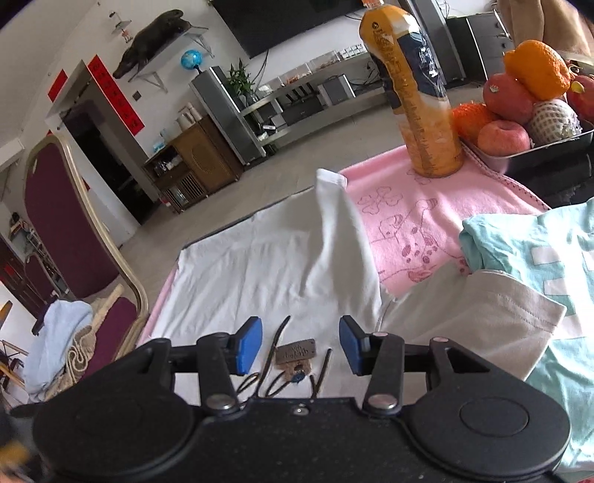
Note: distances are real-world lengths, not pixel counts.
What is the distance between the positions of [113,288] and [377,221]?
1.892ft

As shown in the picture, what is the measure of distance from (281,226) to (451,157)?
289mm

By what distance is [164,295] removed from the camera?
51.7 cm

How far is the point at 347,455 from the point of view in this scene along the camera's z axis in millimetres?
42

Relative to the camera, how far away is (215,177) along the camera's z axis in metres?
2.20

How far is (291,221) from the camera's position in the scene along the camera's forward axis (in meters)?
0.45

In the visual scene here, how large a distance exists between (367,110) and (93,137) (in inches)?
125.31

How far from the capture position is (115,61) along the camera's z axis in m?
1.68

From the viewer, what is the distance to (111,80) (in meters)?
1.81

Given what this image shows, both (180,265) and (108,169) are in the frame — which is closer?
(180,265)

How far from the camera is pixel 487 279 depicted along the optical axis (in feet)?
0.56

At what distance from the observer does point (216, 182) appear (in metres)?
2.24

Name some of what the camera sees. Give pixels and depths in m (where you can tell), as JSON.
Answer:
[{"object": "teal shirt", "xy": [538, 253], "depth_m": 0.156}, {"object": "pink blanket", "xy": [420, 223], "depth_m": 0.317}, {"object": "orange juice bottle", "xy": [420, 93], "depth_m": 0.284}, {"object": "light blue cloth", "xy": [59, 334]}, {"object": "beige cloth", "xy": [472, 312], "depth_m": 0.166}, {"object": "white shirt", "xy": [338, 223], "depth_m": 0.369}]

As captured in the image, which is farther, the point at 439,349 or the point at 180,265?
the point at 180,265

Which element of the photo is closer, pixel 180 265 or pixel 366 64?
pixel 180 265

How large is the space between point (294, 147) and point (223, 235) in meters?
1.80

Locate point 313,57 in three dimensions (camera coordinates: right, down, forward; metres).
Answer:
(0.084, -1.585, 1.770)

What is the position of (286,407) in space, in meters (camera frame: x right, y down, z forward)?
(-0.004, 0.033, 0.055)
